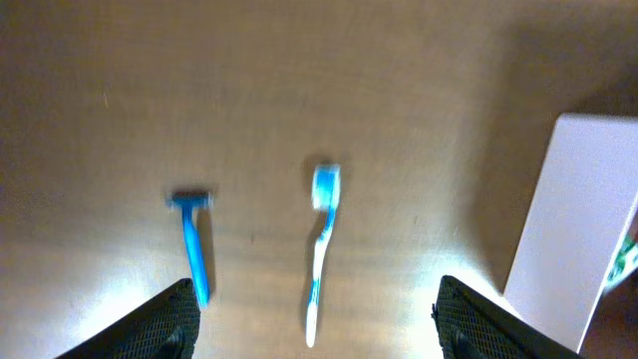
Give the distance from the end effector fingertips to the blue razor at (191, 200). 24.1 cm away.
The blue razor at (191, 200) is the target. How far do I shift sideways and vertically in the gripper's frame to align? Go 12.1 cm left and 7.9 cm down.
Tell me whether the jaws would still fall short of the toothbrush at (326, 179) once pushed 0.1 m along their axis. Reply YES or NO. YES
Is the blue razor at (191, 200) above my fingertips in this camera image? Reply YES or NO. YES.
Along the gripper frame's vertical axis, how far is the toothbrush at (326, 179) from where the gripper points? Move 5.7 cm down.
